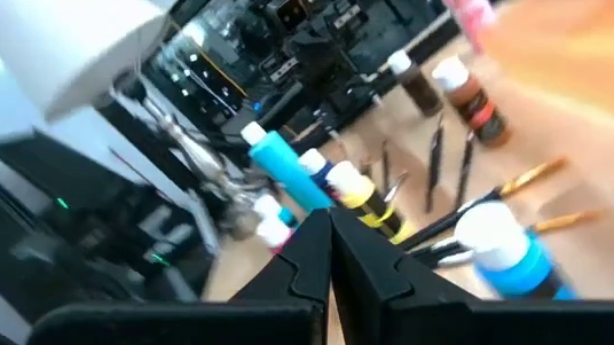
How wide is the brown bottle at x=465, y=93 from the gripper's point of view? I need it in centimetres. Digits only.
3.0
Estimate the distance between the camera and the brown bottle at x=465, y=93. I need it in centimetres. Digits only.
35.8
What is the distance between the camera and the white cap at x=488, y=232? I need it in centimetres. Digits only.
17.6
